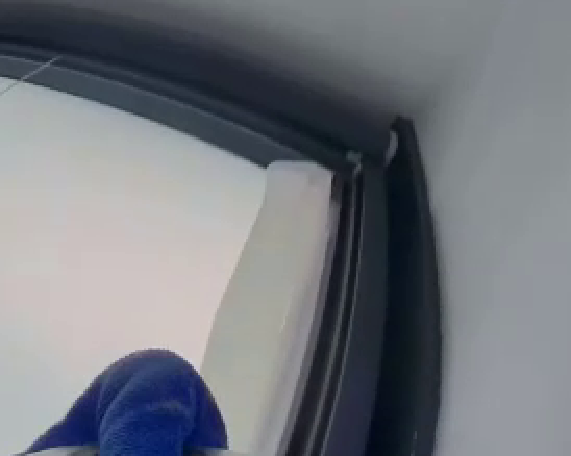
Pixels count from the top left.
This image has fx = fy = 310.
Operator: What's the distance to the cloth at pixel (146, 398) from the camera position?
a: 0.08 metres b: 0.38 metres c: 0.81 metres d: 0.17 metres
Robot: a: 0.08 metres
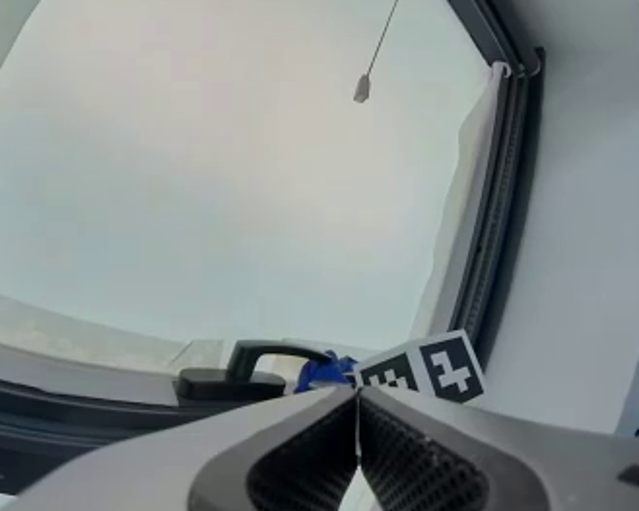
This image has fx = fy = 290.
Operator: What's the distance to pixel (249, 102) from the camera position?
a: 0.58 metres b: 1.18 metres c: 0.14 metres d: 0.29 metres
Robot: d: 0.29 metres
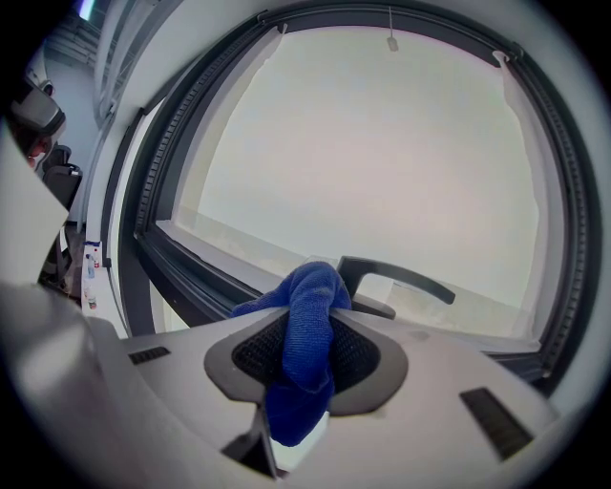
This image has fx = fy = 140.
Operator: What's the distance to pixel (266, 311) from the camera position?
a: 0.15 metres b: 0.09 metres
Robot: b: 0.09 metres
